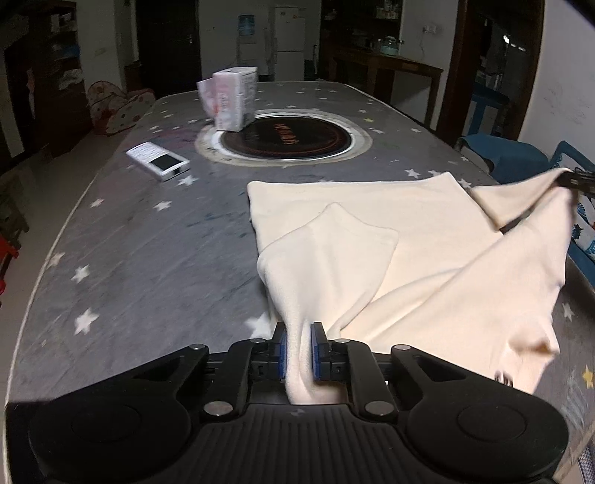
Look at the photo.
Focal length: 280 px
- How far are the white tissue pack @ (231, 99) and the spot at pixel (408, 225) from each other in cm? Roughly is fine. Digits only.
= 38
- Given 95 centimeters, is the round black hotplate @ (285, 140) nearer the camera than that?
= Yes
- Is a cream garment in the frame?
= Yes
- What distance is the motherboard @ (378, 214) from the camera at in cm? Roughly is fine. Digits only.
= No motherboard visible
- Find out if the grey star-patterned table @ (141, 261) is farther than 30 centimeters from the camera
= No
